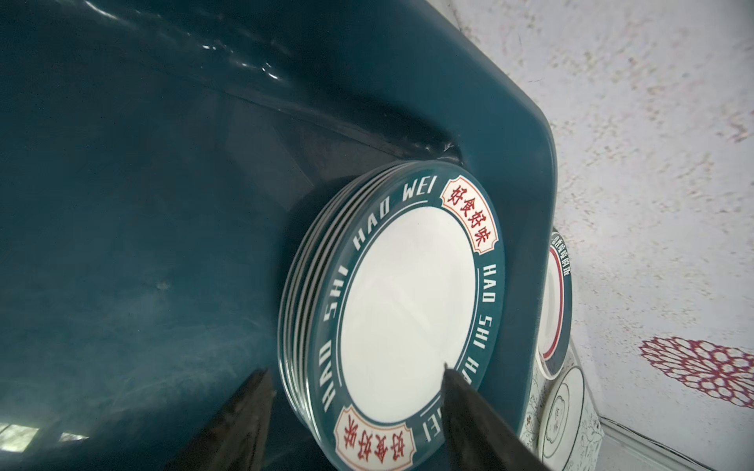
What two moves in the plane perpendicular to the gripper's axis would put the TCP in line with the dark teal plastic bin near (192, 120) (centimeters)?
Left: 7.4 cm, up: 7.7 cm.
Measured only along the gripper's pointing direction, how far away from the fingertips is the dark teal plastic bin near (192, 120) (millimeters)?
Approx. 72 mm.
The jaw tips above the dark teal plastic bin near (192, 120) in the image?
No.
